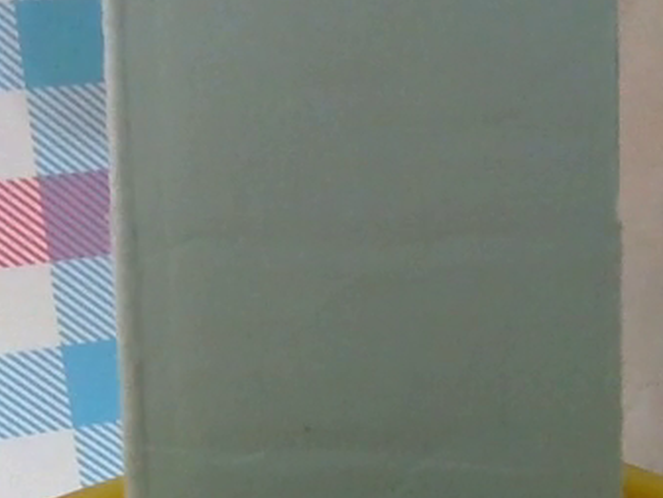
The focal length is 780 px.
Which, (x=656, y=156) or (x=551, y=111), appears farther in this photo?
(x=656, y=156)

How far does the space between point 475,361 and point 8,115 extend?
2.587 feet

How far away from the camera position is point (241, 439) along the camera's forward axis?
69mm

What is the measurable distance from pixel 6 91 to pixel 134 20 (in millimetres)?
774

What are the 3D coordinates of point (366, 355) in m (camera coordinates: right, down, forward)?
(0.003, 0.009, 0.068)

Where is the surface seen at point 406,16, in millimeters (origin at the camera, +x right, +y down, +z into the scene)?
(6, -20, 64)

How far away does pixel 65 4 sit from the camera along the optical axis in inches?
30.12

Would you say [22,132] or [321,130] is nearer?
[321,130]

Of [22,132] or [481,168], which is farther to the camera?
[22,132]

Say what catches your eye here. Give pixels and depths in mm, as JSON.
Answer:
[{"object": "box", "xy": [368, 186], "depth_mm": 66}]

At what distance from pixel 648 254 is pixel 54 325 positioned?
645mm

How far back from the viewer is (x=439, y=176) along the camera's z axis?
0.065 meters

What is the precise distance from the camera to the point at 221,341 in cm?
6.9

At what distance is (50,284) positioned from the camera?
79.5 cm

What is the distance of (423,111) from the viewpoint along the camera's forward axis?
0.213ft

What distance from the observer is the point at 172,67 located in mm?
66

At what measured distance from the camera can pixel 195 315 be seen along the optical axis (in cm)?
6.9
